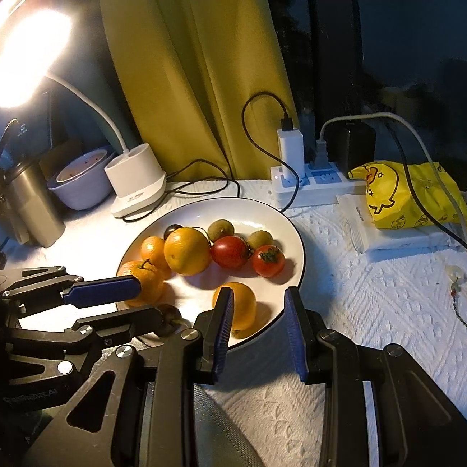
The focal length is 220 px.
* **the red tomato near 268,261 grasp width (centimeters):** 2.7
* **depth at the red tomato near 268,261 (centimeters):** 17.6
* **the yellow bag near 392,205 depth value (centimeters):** 18.0
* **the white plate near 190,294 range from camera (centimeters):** 18.7
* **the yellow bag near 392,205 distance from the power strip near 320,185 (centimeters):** 9.7
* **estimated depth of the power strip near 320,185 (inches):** 10.1
